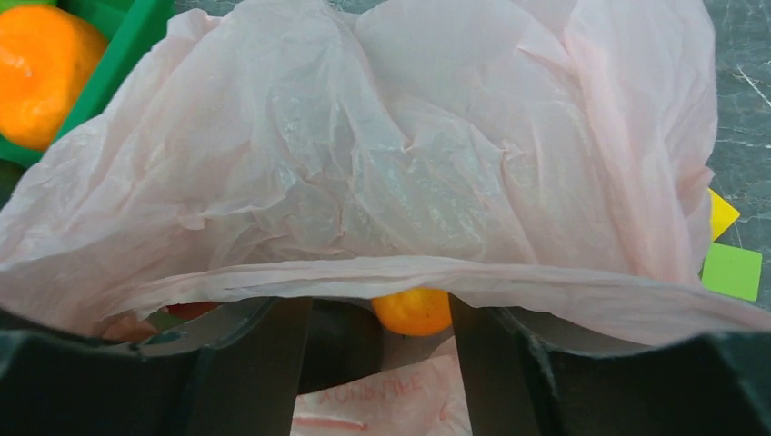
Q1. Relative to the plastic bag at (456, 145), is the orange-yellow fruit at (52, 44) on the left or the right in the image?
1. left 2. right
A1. 1

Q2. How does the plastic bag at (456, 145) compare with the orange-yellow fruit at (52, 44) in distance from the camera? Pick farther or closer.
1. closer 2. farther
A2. 1

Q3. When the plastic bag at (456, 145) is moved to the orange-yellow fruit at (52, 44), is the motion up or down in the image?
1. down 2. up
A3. 2

